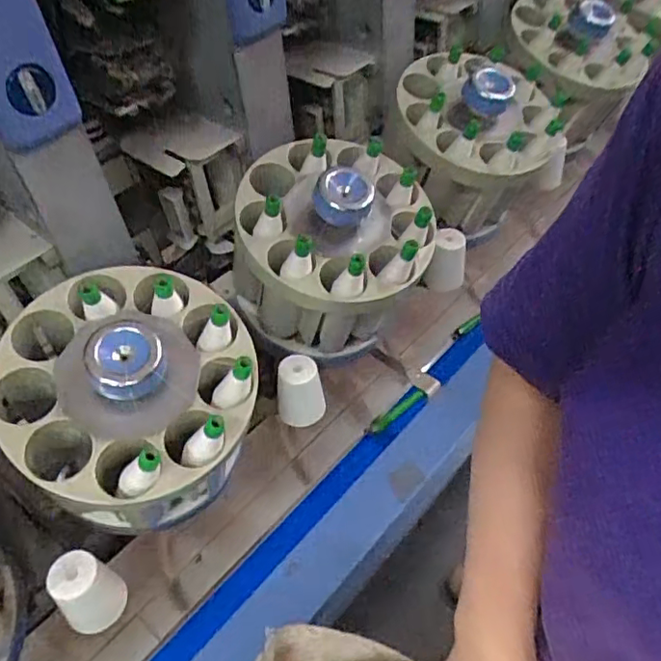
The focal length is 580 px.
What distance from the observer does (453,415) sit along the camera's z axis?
110.7 centimetres

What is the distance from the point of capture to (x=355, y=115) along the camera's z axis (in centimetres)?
101.6

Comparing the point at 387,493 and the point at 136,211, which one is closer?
the point at 136,211

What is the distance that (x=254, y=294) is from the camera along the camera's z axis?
790 mm

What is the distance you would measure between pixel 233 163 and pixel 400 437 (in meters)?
0.57

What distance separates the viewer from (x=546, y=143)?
875mm

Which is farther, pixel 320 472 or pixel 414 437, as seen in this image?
pixel 320 472

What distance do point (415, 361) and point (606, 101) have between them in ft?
2.36

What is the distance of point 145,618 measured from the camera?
99.4cm

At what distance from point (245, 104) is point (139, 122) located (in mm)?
149

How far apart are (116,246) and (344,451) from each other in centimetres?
66.7

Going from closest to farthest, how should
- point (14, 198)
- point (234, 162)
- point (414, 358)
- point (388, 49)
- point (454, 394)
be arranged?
1. point (14, 198)
2. point (234, 162)
3. point (388, 49)
4. point (454, 394)
5. point (414, 358)

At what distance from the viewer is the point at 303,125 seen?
38.32 inches

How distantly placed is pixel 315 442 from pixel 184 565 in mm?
334

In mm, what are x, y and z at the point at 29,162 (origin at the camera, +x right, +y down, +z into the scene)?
(-328, -183, 637)

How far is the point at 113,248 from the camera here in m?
0.76

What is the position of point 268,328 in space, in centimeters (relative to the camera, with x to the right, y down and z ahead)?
(-8.6, -0.3, 81.3)

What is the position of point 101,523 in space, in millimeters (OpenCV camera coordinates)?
(-256, 216, 655)

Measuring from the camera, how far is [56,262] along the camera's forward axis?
73.5 centimetres

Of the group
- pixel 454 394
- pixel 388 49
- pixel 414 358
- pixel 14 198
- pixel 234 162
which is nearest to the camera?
pixel 14 198

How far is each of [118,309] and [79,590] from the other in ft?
0.91

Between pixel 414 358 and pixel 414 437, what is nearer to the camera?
pixel 414 437

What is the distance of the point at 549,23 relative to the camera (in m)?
1.03
